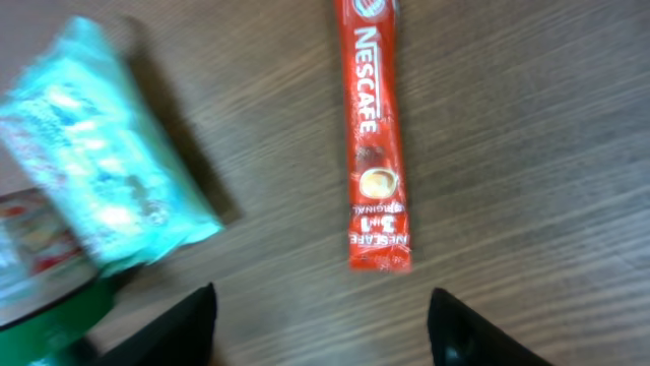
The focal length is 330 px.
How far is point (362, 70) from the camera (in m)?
0.150
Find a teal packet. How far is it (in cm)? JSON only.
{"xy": [84, 137], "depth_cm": 16.8}
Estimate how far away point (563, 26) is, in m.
0.144
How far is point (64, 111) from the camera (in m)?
0.165
